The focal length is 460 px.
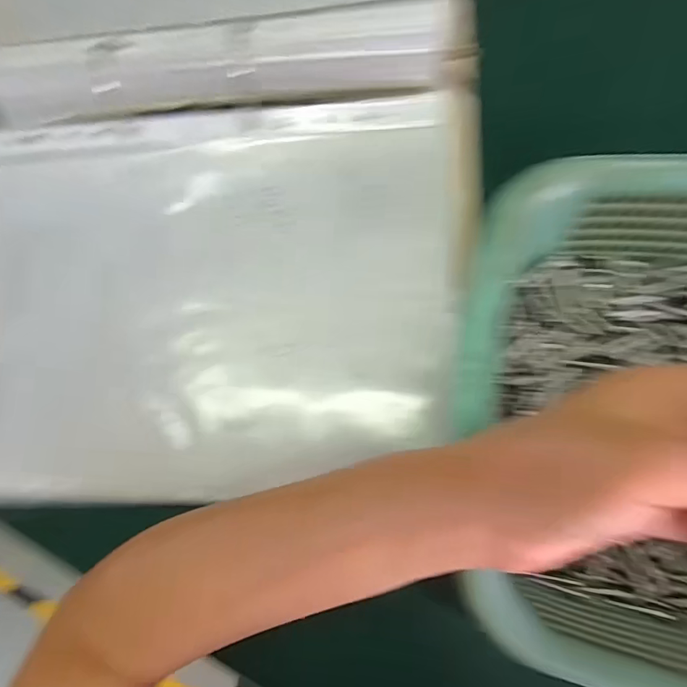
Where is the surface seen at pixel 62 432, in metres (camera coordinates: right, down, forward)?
(-0.171, 0.054, 0.258)

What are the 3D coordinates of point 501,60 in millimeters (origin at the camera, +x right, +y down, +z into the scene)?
(161, -294, 540)

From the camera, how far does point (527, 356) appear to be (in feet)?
0.875

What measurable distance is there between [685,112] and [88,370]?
527 mm

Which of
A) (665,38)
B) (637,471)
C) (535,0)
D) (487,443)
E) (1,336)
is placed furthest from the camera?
(535,0)

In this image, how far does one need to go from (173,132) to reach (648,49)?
1.413 ft

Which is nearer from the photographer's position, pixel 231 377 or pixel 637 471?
pixel 637 471

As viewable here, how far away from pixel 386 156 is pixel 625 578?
26.2 centimetres

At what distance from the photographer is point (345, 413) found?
10.44 inches

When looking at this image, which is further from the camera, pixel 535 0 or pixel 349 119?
pixel 535 0

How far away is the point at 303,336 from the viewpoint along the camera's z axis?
279 millimetres

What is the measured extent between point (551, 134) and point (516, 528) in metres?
0.492

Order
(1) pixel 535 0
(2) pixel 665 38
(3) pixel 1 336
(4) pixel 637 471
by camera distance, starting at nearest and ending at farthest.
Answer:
(4) pixel 637 471 < (3) pixel 1 336 < (2) pixel 665 38 < (1) pixel 535 0

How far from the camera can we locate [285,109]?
30.2 cm

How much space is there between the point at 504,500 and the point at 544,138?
0.488m

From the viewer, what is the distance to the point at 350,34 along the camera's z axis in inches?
11.44

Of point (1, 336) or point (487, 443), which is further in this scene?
point (1, 336)

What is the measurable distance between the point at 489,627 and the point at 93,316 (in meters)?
0.271

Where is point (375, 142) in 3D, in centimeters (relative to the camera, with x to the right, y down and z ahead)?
(1.6, -11.8, 29.3)

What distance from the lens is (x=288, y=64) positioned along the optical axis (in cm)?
28.6

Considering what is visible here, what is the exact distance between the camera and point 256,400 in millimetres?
268

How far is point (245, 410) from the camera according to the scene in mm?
266

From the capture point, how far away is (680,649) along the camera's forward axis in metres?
0.205
